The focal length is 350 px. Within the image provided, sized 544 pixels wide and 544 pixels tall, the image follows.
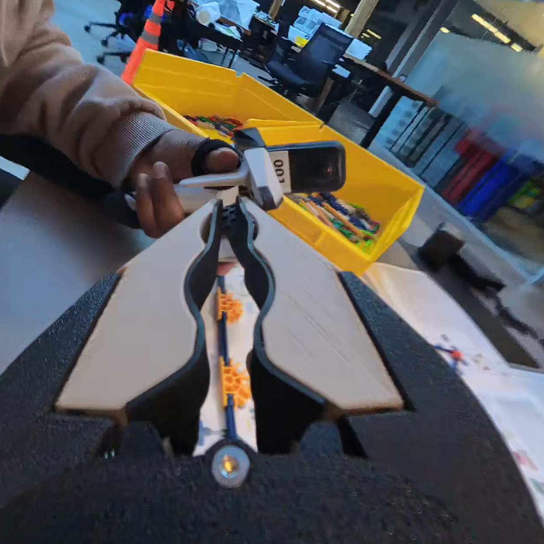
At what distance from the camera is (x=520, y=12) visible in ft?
14.852

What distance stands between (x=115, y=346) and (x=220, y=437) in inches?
7.13

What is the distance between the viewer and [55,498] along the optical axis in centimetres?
4.8

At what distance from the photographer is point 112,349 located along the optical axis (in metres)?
0.072

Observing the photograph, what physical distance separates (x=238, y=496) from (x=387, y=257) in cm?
57.7

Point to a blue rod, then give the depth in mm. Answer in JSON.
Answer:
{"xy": [224, 341], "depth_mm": 280}

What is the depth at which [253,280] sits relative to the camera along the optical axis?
109 millimetres

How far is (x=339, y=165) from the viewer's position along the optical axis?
313 mm

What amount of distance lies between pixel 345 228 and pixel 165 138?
360mm

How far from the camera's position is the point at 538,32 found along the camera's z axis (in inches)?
170.17

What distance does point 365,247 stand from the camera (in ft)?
1.838

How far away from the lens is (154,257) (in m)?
0.098

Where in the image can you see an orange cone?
(148, 40)

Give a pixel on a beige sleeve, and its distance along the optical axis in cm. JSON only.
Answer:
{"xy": [68, 99], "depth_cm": 28.9}

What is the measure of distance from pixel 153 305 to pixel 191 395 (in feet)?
0.076

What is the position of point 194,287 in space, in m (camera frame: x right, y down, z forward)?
(-0.021, 0.003, 0.094)

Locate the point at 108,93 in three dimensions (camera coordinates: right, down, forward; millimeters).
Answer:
(-154, -168, 299)
